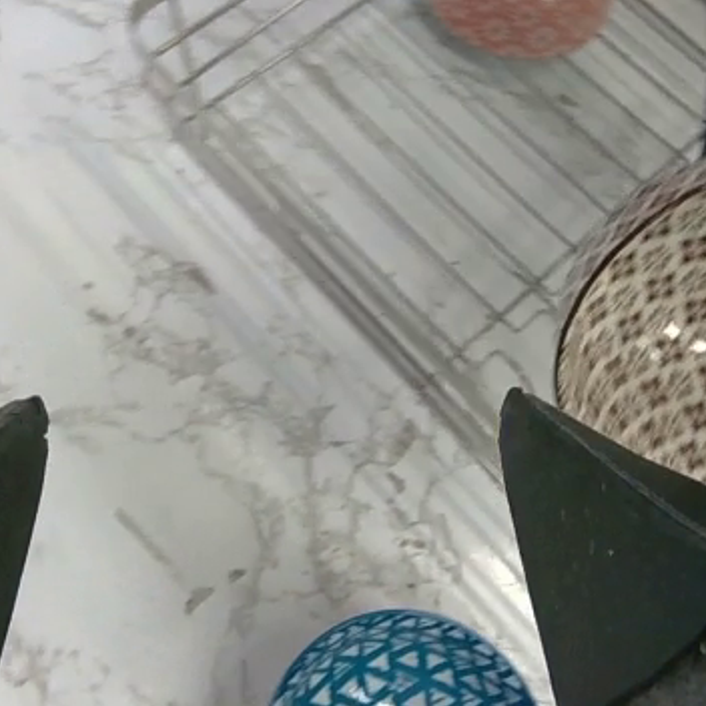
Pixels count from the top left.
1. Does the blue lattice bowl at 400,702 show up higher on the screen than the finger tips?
no
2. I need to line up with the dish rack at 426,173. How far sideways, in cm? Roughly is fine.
right by 9 centimetres
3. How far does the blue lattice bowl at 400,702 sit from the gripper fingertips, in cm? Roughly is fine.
20 centimetres
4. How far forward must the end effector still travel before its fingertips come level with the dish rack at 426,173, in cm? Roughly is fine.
28 centimetres
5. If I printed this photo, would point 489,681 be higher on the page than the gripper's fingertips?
no
